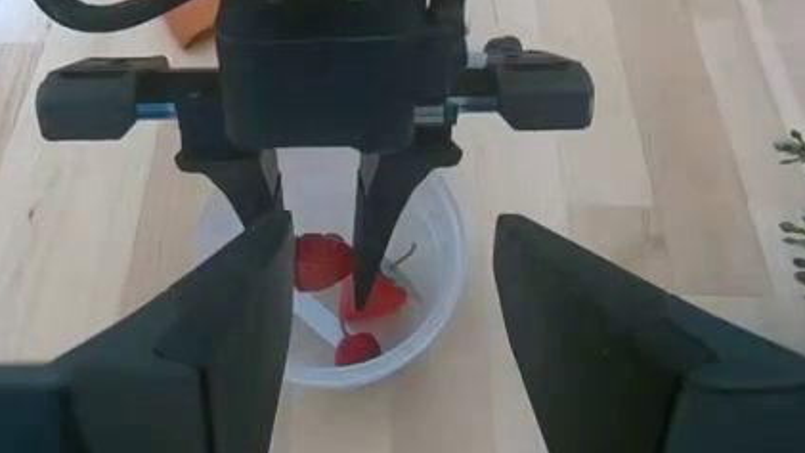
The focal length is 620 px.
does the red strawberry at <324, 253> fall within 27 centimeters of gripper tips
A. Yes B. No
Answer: A
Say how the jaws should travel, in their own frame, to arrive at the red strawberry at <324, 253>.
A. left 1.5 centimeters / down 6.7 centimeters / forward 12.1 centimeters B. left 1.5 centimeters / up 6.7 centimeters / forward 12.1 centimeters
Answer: A
